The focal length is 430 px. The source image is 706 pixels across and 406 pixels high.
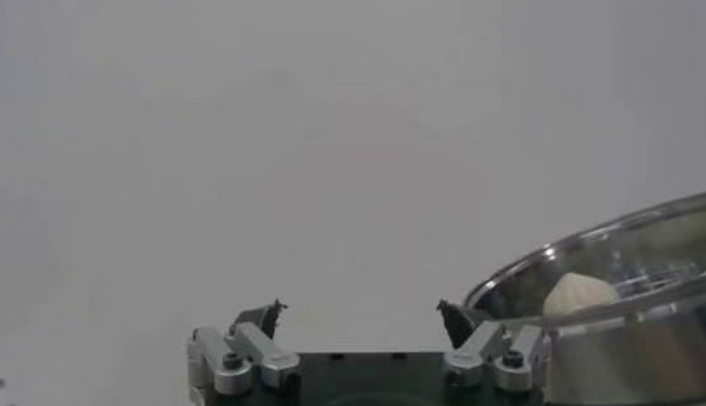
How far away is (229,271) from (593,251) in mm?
499

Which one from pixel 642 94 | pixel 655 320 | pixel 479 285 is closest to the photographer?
pixel 655 320

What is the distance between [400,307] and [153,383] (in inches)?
15.74

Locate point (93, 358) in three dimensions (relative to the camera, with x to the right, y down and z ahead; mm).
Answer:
(-390, 234, 613)

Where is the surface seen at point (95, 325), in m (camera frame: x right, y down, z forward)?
(-0.386, 0.183, 0.614)

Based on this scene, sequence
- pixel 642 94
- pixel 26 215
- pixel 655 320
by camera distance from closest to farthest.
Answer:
pixel 655 320, pixel 26 215, pixel 642 94

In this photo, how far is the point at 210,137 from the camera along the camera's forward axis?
650mm

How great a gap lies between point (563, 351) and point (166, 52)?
2.105ft

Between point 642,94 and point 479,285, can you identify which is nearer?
point 479,285

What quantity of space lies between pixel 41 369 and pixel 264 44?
1.954 feet

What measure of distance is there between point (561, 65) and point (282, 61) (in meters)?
0.47

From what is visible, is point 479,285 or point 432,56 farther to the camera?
point 432,56

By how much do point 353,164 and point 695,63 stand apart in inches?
23.92

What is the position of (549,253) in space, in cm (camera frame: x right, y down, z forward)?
(23.8, 6.1, 51.8)

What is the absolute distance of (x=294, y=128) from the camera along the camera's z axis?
0.67 meters

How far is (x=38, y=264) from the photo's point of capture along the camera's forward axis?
60.3 centimetres

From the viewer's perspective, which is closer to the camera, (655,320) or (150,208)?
(655,320)

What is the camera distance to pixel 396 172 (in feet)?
2.29

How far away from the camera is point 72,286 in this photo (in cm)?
60.9

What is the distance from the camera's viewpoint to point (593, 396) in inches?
11.80

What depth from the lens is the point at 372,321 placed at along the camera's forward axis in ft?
2.24

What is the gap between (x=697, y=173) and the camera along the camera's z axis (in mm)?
727

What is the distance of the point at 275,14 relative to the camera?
67.3 centimetres
